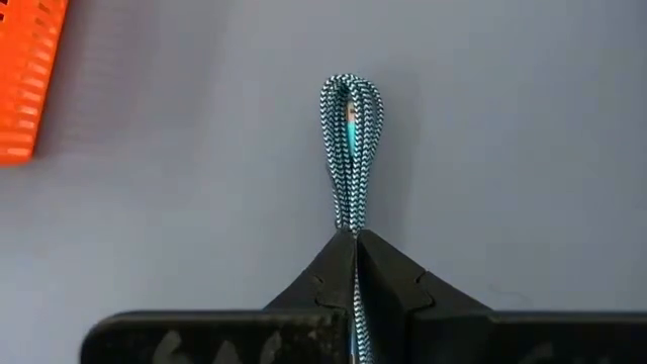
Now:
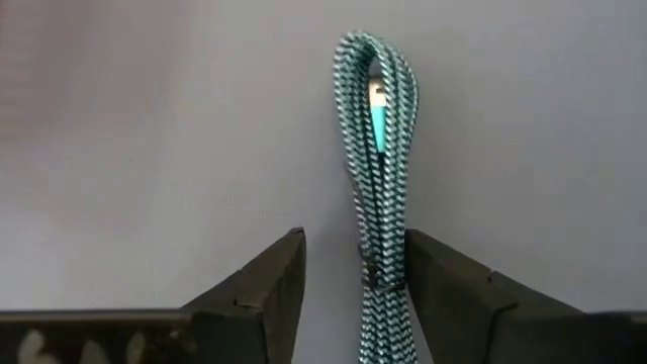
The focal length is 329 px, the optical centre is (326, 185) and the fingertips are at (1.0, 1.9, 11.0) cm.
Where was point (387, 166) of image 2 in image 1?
[354, 168]
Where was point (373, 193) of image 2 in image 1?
[345, 186]
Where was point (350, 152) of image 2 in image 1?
[329, 157]
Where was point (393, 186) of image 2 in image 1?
[358, 182]
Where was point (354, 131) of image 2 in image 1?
[333, 143]
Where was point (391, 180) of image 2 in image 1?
[357, 178]
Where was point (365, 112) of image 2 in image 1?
[342, 128]
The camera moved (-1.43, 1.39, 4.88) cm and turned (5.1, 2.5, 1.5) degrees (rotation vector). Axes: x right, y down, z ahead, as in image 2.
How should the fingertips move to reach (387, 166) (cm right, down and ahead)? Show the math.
Match in image 1: (354, 168)
Lens distortion: small
With the camera's turn undone = (354, 168) rotated by (-5.1, -2.5, -1.5) degrees = (339, 197)
Parallax in x = 339 - 387 = -48 px
Pixels from centre = 339 - 326 = 13 px
Depth = (focal length * move right - pixels from centre * move ahead) / parallax = (329 * (-1.43) - 13 * 4.88) / (-48) = (-470.47 - 63.44) / (-48) = -533.91 / (-48) = 11.1 cm
Right of the camera = (x - centre x) * depth / focal length = (387 - 326) * 11.1 / 329 = 2.1 cm
Down from the camera = (y - centre y) * depth / focal length = (166 - 185) * 11.1 / 329 = -0.6 cm
From the fingertips = (right, down, depth) - fingertips = (2.1, -0.6, 11.1) - (1.0, 1.9, 11.0) = (1.1, -2.5, 0.1) cm
If I closed now, would that point be between the fingertips? no
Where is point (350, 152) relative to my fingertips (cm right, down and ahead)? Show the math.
Match in image 1: (329, 157)
Lens distortion: small
With the camera's turn undone = (329, 157) rotated by (-5.1, -2.5, -1.5) degrees = (314, 186)
Parallax in x = 314 - 350 = -36 px
Pixels from centre = 314 - 326 = -12 px
Depth = (focal length * move right - pixels from centre * move ahead) / parallax = (329 * (-1.43) - (-12) * 4.88) / (-36) = (-470.47 - (-58.56)) / (-36) = -411.91 / (-36) = 11.4 cm
Right of the camera = (x - centre x) * depth / focal length = (350 - 326) * 11.4 / 329 = 0.8 cm
Down from the camera = (y - centre y) * depth / focal length = (152 - 185) * 11.4 / 329 = -1.1 cm
From the fingertips = (right, down, depth) - fingertips = (0.8, -1.1, 11.4) - (1.0, 1.9, 11.0) = (-0.2, -3.0, 0.4) cm
If I closed now, would that point be between the fingertips? no
